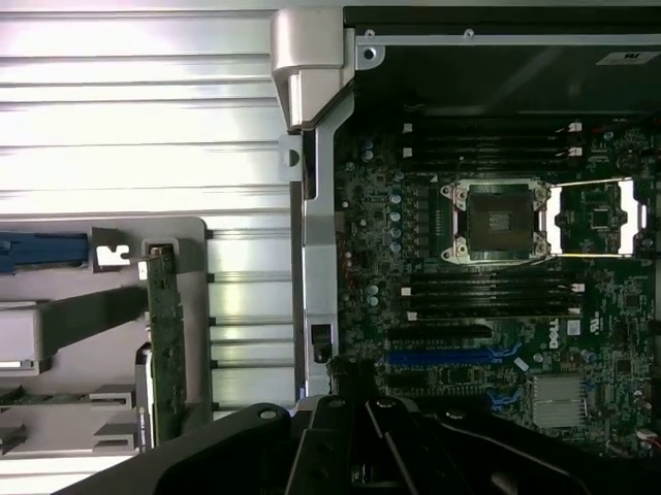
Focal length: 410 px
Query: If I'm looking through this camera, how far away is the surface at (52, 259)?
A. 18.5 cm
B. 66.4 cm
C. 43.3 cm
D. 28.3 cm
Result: D
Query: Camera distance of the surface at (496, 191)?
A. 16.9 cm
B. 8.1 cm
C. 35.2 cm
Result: C
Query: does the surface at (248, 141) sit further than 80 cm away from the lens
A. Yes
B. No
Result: B
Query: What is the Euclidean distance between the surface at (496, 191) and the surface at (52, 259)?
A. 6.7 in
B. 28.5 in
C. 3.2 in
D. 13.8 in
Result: D
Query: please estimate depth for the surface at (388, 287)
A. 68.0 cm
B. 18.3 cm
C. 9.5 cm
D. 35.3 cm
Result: D
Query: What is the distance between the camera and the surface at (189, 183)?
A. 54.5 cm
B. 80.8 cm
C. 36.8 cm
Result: C
